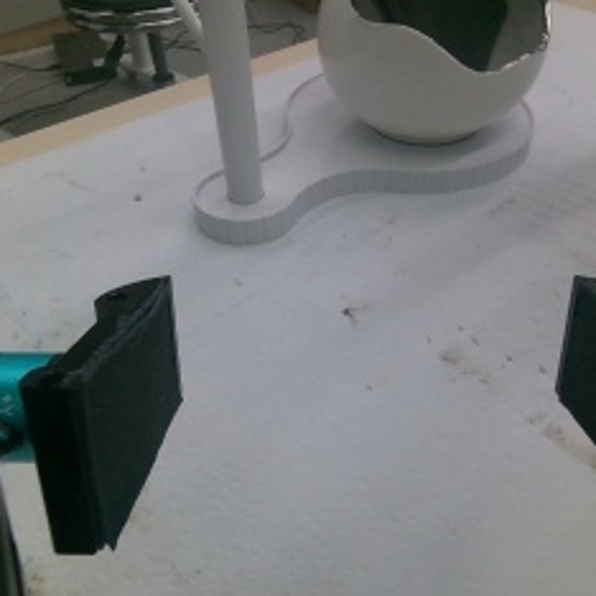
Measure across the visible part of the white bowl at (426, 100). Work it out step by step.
True size ≈ 12.0 cm
Edges: (324, 72), (538, 72)
Apparent size = 538 − 324 = 214 px
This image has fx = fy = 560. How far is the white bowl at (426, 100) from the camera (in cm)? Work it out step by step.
Distance = focal length × true size ÷ apparent size = 560 × 12.0 ÷ 214 = 31.4 cm
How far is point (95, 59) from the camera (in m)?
1.915
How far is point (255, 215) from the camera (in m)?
0.295
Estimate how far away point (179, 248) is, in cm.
29.5
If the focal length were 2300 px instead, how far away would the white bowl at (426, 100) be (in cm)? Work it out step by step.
Distance = focal length × true size ÷ apparent size = 2300 × 12.0 ÷ 214 = 129.0 cm
